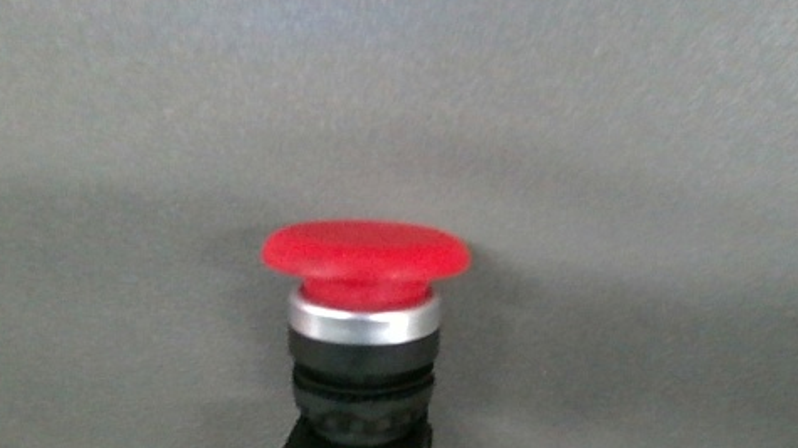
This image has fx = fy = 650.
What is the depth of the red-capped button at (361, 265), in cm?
12.6
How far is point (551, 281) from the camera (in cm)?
14.5
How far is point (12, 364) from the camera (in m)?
0.153
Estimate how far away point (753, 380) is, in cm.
15.0
